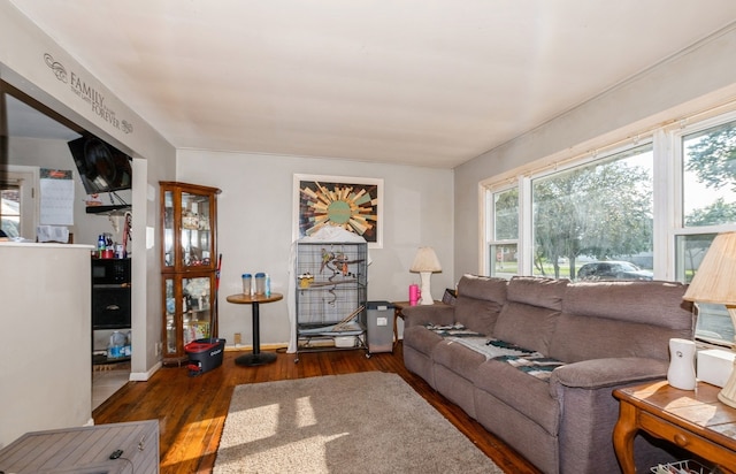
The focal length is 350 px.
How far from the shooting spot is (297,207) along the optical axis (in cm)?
445

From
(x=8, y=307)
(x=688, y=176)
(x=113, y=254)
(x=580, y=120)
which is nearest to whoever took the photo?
(x=8, y=307)

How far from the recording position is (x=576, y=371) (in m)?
1.73

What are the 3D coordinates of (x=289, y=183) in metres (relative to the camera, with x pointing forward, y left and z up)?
(4.48, 1.02, 0.69)

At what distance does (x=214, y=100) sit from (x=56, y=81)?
991mm

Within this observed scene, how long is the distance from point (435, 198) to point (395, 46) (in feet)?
10.2

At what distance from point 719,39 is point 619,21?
0.65 metres

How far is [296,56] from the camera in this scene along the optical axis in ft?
7.13

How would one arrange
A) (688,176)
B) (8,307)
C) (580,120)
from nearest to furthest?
(8,307) → (688,176) → (580,120)

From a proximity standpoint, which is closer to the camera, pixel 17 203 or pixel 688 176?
pixel 688 176

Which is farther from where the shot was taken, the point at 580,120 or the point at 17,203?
the point at 17,203

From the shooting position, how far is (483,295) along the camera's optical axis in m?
3.39

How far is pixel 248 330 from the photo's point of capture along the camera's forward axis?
4.32m

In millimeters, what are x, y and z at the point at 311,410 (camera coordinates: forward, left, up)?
(2631, 434, -1318)

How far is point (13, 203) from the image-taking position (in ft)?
12.1

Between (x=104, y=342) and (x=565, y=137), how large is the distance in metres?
5.28

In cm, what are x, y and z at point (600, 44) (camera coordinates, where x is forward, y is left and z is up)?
(203, -137, 113)

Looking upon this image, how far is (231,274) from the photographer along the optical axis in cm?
429

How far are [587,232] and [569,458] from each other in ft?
6.32

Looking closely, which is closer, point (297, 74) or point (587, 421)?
point (587, 421)

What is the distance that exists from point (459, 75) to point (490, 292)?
1970 millimetres

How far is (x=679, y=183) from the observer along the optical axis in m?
2.28

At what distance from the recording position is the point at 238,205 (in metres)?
4.33
